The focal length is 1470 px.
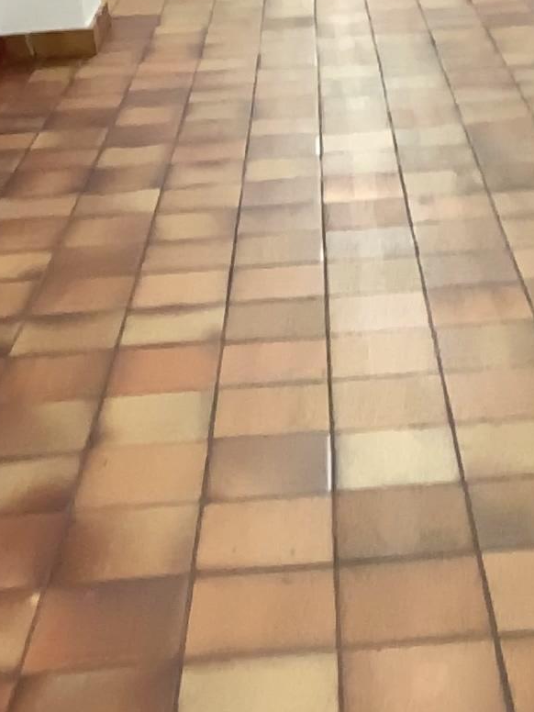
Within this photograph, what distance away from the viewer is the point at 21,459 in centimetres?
301

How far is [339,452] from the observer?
9.52 feet

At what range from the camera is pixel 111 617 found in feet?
8.04

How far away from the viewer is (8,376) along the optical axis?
11.1 feet

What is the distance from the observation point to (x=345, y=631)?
7.70 ft

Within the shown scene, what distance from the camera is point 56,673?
2.32 m

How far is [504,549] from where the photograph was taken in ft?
8.29

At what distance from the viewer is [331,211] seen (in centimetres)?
428

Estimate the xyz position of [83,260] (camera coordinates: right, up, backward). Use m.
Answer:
(-0.49, 0.26, -4.08)

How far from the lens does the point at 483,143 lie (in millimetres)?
4777
